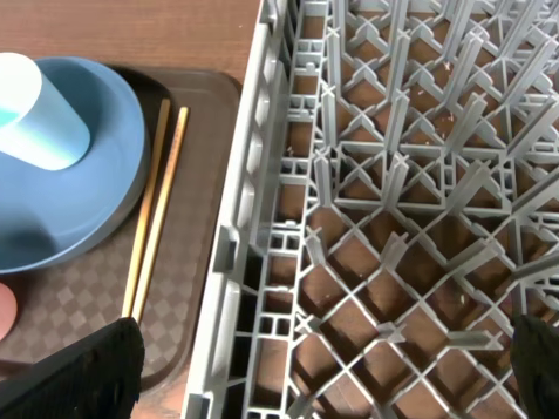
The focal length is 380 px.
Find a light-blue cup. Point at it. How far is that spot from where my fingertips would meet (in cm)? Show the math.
Where the fingertips would meet: pixel (317, 349), depth ≈ 9.5 cm
Light-blue cup: pixel (53, 140), depth ≈ 31.7 cm
Forward = object depth - fingertip depth = 31.7 - 9.5 = 22.2 cm
Right of the fingertips ≈ -22.3 cm
Down from the fingertips ≈ -9.3 cm
Total distance = √(forward² + right² + down²) = √(22.2² + (-22.3)² + (-9.3)²) = 32.8 cm
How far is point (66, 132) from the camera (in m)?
0.33
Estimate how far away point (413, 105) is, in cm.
36.4
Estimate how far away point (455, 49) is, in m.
0.36
